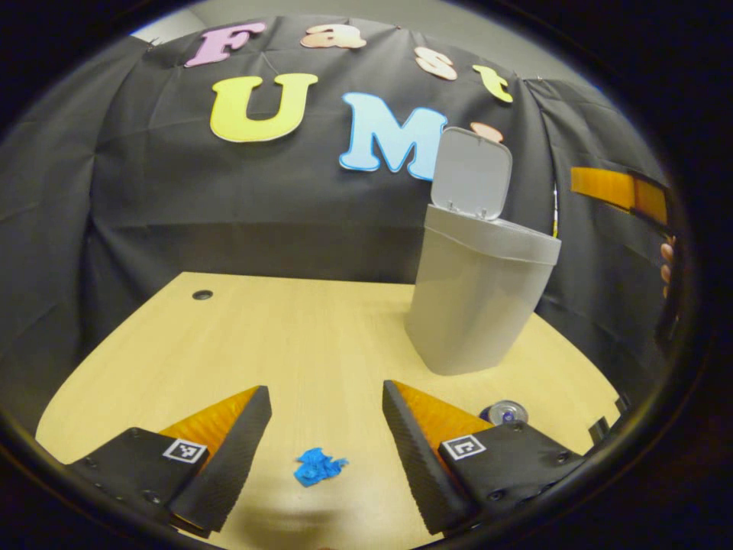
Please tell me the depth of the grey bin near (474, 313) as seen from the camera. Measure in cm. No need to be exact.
~35 cm
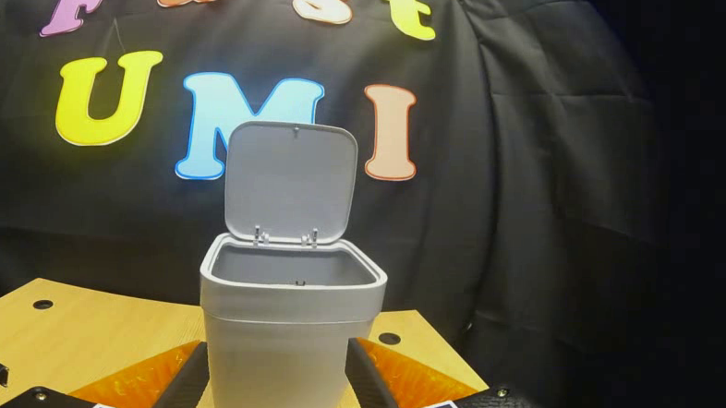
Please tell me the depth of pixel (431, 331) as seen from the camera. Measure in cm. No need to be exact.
~67 cm
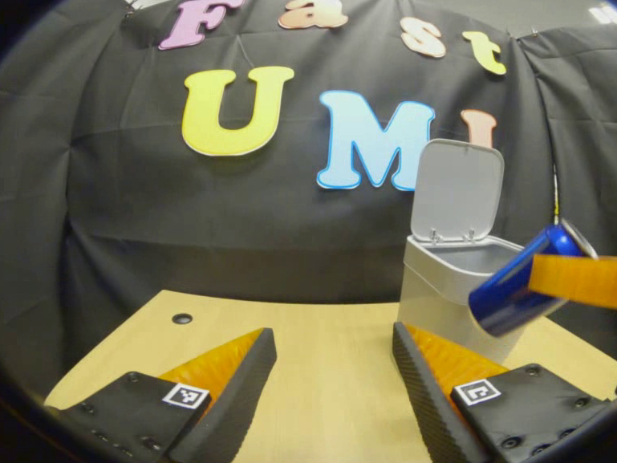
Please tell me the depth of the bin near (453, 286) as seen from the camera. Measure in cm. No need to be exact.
~28 cm
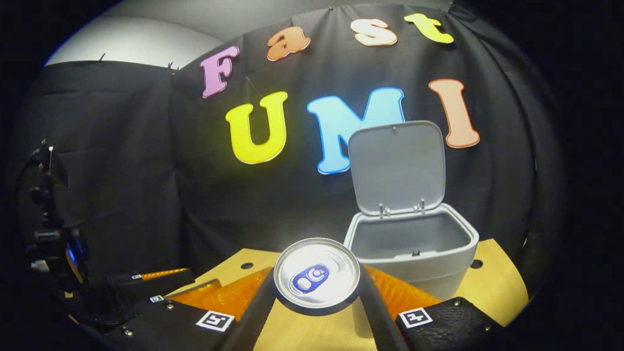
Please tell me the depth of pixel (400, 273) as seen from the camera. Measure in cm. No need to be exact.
~18 cm
